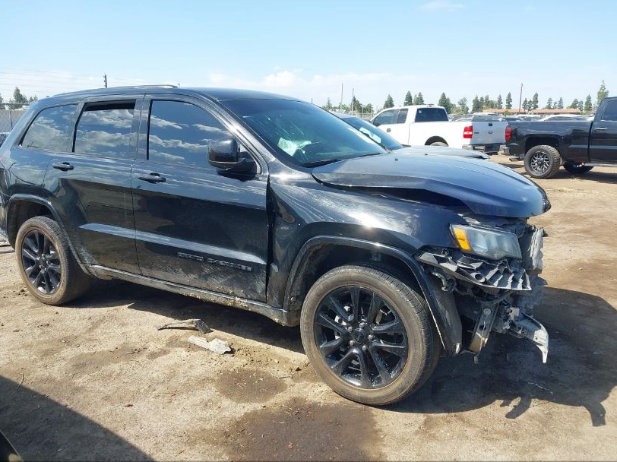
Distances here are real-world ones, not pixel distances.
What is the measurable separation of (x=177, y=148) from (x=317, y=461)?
94.9 inches

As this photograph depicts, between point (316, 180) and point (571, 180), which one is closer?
point (316, 180)

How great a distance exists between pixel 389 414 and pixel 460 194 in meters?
1.41

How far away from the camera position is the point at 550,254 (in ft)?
20.8

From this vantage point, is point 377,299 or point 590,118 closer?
point 377,299

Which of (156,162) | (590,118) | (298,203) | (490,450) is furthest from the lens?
(590,118)

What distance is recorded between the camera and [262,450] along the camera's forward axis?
2778mm

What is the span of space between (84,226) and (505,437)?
3556mm

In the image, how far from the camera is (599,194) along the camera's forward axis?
10.8m

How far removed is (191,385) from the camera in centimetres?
344

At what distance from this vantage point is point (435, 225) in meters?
2.85

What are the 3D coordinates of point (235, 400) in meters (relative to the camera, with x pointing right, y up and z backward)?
(-0.47, -1.09, -3.27)

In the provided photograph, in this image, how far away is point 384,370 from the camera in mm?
3101

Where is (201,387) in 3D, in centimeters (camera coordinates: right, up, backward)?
(-72, -106, -342)

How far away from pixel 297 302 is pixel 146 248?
1383 mm

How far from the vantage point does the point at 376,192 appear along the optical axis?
3.06 metres

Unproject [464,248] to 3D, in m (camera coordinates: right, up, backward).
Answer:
(0.86, -0.09, -2.80)

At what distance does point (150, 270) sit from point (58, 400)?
1.17 meters

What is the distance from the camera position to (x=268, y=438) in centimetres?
288

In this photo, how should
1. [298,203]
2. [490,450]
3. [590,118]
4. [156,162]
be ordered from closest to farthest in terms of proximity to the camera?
[490,450] < [298,203] < [156,162] < [590,118]

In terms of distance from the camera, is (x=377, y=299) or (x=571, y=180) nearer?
(x=377, y=299)

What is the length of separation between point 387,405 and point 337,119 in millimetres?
2583

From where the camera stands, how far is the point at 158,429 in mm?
2965
